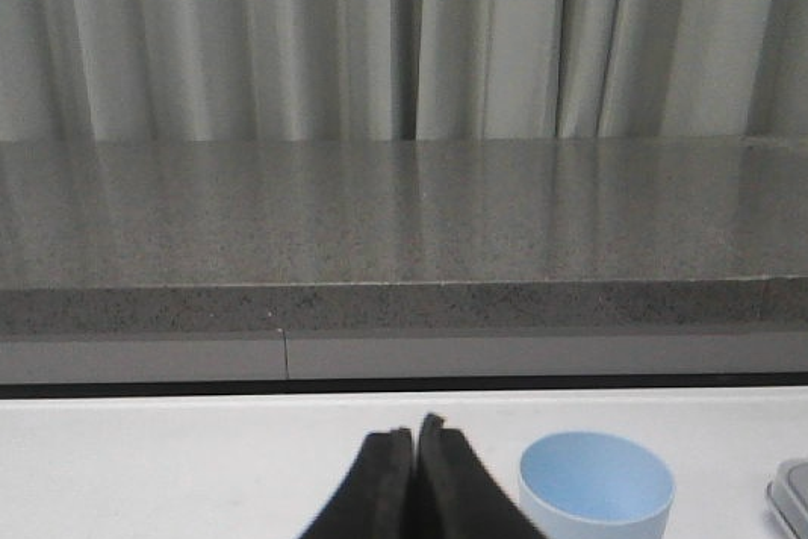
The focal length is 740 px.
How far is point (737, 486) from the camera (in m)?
0.488
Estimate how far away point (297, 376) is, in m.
0.607
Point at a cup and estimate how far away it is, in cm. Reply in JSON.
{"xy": [596, 500], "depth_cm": 40.8}
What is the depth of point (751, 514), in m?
0.462
